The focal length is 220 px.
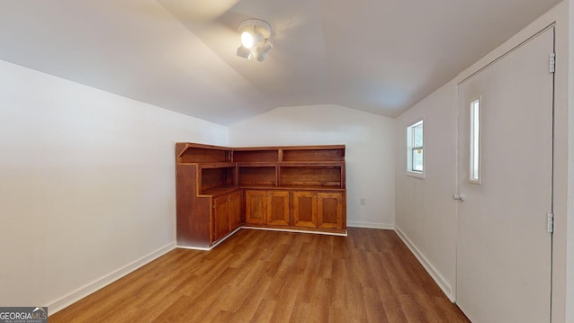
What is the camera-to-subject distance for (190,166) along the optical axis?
342 cm

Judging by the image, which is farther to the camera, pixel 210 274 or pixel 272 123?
pixel 272 123

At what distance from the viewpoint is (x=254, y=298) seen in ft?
7.14

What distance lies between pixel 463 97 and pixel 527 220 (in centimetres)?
117

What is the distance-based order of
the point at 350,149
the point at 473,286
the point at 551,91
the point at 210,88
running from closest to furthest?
the point at 551,91, the point at 473,286, the point at 210,88, the point at 350,149

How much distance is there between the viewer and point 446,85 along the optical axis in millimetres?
2297

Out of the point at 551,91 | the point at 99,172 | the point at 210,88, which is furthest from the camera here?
the point at 210,88

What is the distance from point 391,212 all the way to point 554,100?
11.6 feet

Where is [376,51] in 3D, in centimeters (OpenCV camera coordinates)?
(80, -98, 196)

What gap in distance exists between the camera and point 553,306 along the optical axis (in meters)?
1.16

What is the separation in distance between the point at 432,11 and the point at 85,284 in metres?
3.76

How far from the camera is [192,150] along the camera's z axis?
12.2 ft

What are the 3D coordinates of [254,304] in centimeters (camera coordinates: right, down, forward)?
(-31, 136, 208)

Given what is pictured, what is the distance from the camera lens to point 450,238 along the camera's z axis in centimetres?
223

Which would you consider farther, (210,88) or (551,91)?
(210,88)

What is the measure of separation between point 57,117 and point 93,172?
1.98 feet

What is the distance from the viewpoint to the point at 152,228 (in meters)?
3.05

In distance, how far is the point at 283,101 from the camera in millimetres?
4244

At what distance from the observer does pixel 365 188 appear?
4.47 meters

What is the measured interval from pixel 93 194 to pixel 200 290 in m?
1.51

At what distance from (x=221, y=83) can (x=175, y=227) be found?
7.58 ft

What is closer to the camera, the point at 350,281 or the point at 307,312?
the point at 307,312

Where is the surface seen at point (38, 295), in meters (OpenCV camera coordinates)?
(-2.13, 1.15, 1.88)
